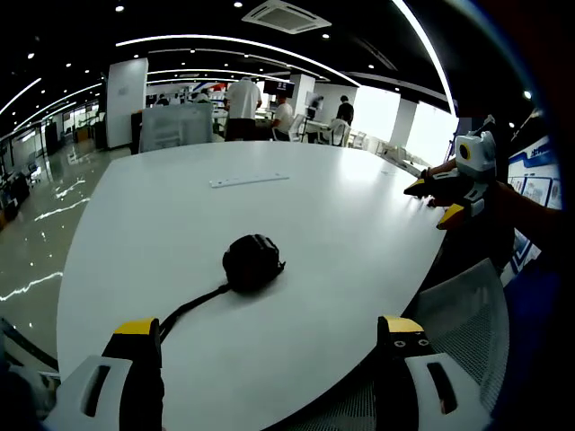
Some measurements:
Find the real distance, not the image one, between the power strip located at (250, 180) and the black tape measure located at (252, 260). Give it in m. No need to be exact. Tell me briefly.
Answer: Roughly 0.42 m.
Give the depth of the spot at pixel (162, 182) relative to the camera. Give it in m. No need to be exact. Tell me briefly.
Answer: I'd say 0.54 m.
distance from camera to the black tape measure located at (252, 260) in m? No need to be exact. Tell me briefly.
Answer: 0.26 m.
